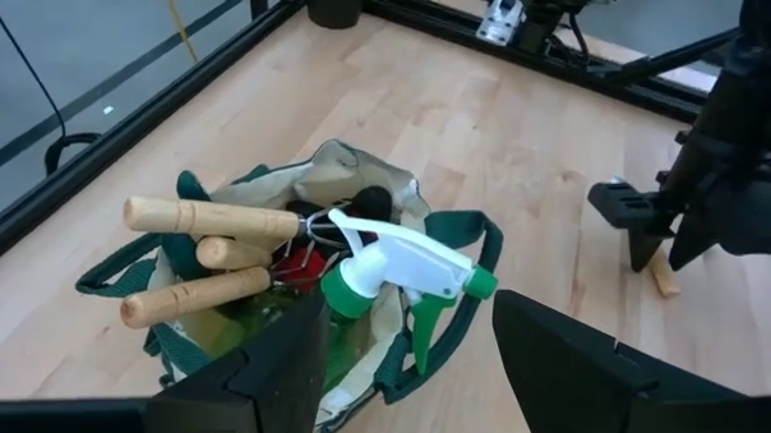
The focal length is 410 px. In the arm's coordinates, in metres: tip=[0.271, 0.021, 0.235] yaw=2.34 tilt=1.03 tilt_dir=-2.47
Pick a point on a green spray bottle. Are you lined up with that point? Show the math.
Green spray bottle: pixel (392, 276)
Going straight down, the gripper lands at: (355, 411)
Gap right in the image ≈ 0.015 m
Gap up in the image ≈ 0.063 m
Image right, in the arm's axes = (cos(yaw), sin(yaw)) = (cos(2.34), sin(2.34)) = (-0.696, 0.718)
Image up, in the arm's axes = (-sin(yaw), cos(yaw)) = (-0.718, -0.696)
Move = gap right · image right + gap up · image up = 0.015 · (-0.696, 0.718) + 0.063 · (-0.718, -0.696) = (-0.056, -0.033) m
Goal = tip + move = (0.271, 0.021) + (-0.056, -0.033) = (0.215, -0.012) m
Length of the move = √((-0.056)² + (-0.033)²) = 0.065 m
Lined up (within 0.02 m)? 0.065 ≥ 0.02, so no
